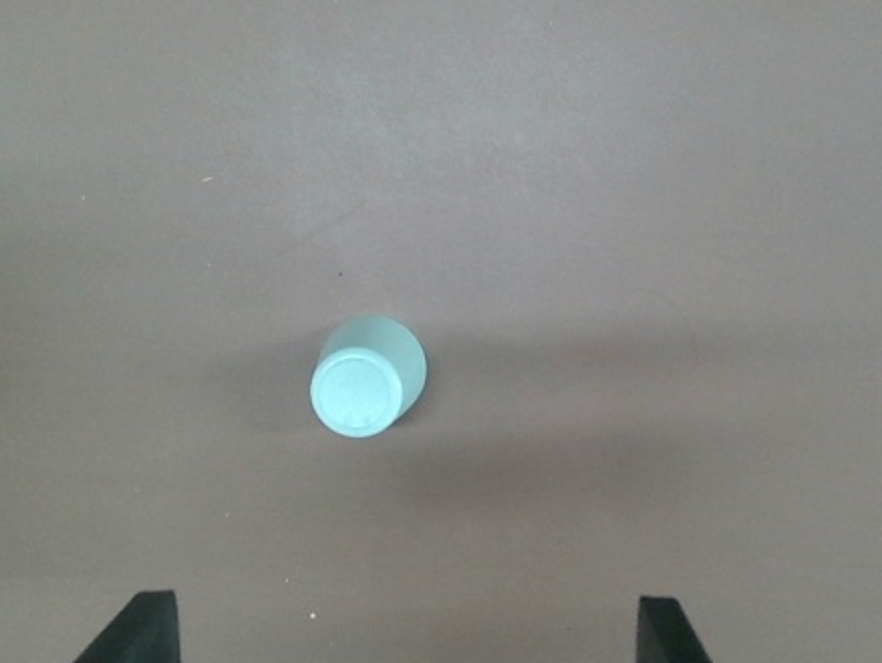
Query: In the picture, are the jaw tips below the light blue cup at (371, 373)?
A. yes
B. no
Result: A
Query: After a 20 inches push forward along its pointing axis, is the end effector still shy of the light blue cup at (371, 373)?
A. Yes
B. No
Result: B
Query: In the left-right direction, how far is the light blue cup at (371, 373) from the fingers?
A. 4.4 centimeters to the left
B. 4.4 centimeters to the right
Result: A
